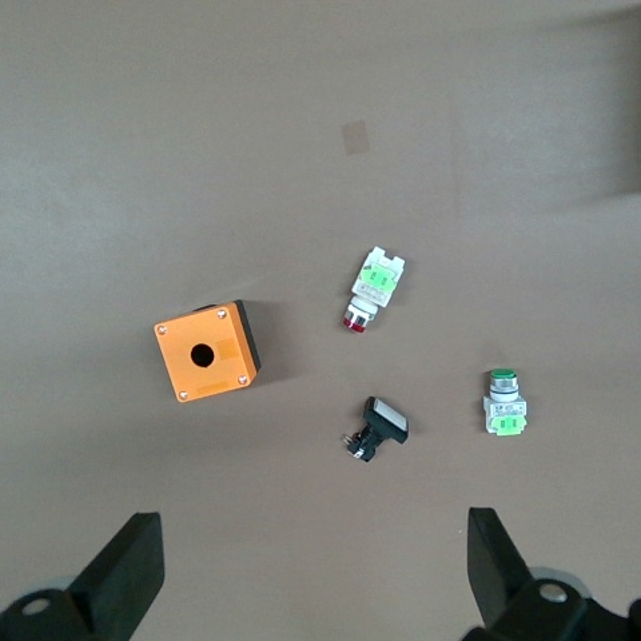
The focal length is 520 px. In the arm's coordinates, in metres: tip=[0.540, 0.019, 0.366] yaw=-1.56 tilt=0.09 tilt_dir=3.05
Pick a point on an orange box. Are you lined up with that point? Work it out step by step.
Orange box: at (208, 350)
Where the gripper would land: (344, 325)
Offset right in the image ≈ -0.127 m
Offset up in the image ≈ -0.016 m
Image right, in the arm's axes = (cos(yaw), sin(yaw)) = (cos(-1.56), sin(-1.56)) = (0.011, -1.000)
Image up, in the arm's axes = (-sin(yaw), cos(yaw)) = (1.000, 0.011)
Move = offset right × image right + offset up × image up = -0.127 × (0.011, -1.000) + (-0.016) × (1.000, 0.011) = (-0.017, 0.127) m
Goal = tip + move = (0.540, 0.019) + (-0.017, 0.127) = (0.523, 0.146) m
Length of the move = √((-0.017)² + 0.127²) = 0.128 m
Lined up (within 0.02 m)? 0.128 ≥ 0.02, so no
